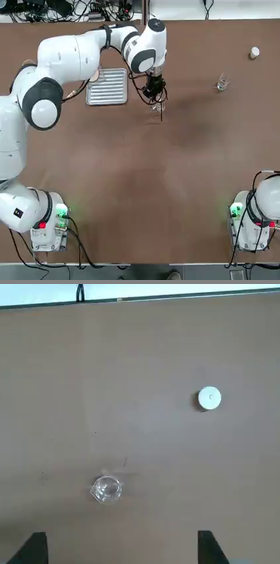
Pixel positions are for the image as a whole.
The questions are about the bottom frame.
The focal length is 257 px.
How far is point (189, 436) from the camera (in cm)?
60.5
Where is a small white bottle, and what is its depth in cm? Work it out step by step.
Pixel: (210, 398)
Edges: (197, 398), (221, 398)
Size in the image = 221 - 197 = 24 px
True size ≈ 5.4 cm
Depth = focal length · true size / size in the image = 257 · 5.4 / 24 = 57.8 cm
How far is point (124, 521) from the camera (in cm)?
60.6
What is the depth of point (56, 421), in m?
0.599
